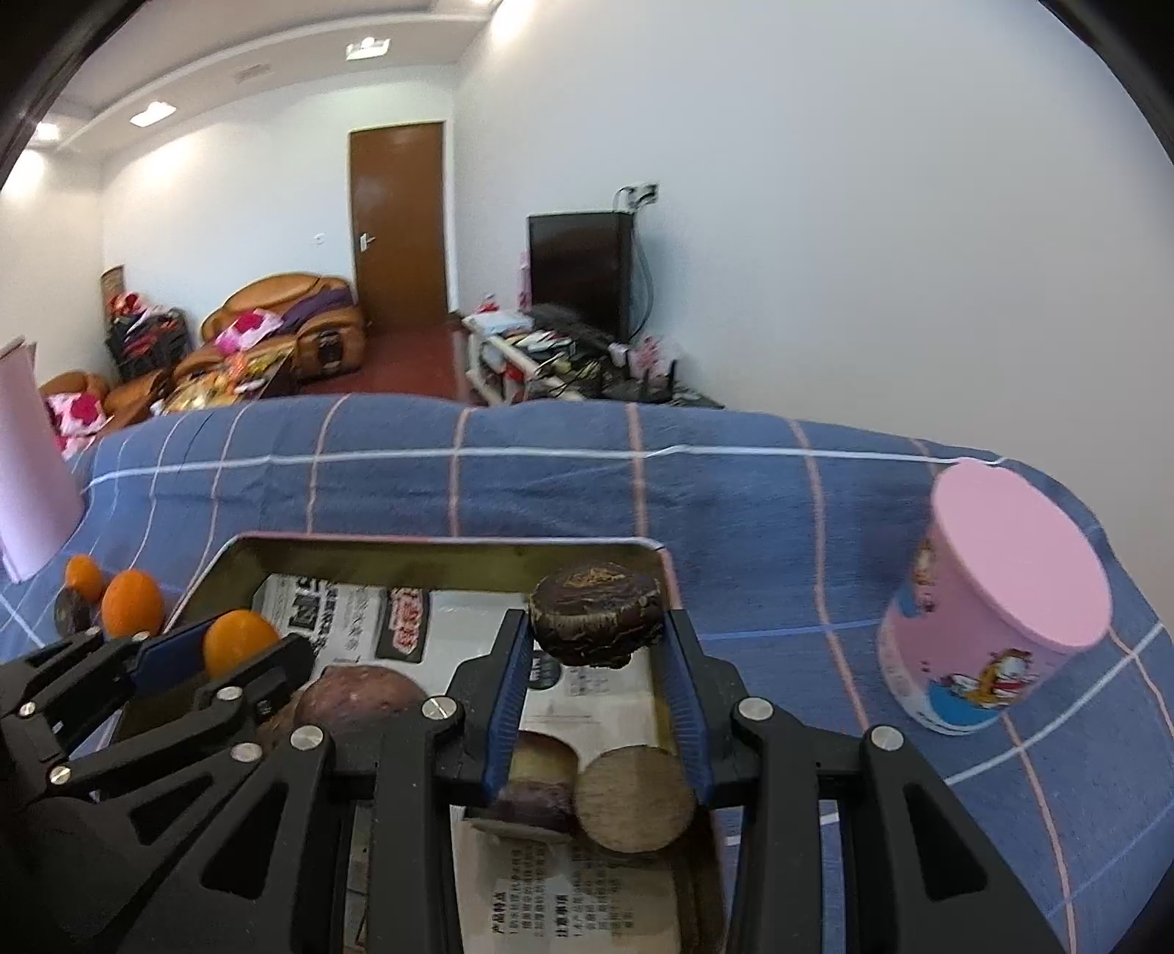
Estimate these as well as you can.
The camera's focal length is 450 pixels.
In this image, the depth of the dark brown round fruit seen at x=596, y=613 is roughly 108 millimeters.
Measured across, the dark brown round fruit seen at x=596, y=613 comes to 33 millimeters.
